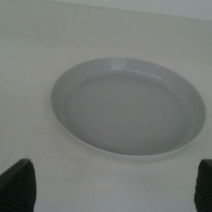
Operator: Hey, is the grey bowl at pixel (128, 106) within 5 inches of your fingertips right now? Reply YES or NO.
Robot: NO
